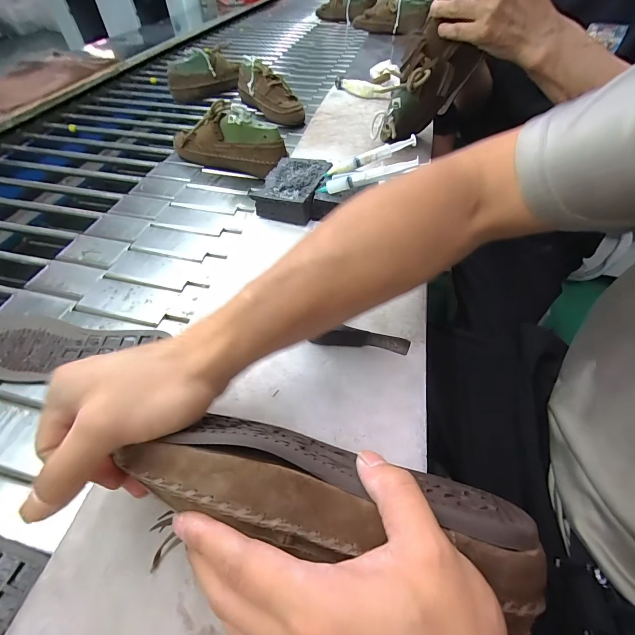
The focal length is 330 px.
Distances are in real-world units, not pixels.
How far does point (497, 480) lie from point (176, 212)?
623mm

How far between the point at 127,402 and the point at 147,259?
1.297ft

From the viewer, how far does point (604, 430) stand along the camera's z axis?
11.31 inches

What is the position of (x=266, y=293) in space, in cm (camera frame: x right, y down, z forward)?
(-3.3, -1.6, 21.5)

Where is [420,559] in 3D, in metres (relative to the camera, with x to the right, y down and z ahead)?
(0.045, 0.107, 0.143)

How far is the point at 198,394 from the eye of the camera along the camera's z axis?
193 mm

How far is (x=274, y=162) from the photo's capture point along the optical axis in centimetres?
61.6

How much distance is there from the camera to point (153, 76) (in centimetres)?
110.0

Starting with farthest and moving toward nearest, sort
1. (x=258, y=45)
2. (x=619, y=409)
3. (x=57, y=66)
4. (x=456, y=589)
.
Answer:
1. (x=258, y=45)
2. (x=57, y=66)
3. (x=619, y=409)
4. (x=456, y=589)

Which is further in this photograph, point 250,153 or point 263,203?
point 250,153

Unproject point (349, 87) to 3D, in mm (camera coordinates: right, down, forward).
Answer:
(77, -564, 805)

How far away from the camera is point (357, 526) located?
0.573 ft

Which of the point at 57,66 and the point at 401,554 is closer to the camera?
the point at 401,554

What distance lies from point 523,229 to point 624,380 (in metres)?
0.16

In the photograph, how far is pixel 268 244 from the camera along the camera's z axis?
471 mm

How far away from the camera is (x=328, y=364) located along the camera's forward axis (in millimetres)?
323

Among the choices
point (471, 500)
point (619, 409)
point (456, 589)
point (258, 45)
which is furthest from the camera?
point (258, 45)

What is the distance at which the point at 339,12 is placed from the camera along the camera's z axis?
1701 millimetres

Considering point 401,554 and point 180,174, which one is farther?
point 180,174

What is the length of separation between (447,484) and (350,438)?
85 mm

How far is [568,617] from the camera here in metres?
0.27

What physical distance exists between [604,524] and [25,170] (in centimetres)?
106.4

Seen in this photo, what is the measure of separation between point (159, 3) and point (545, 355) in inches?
93.62
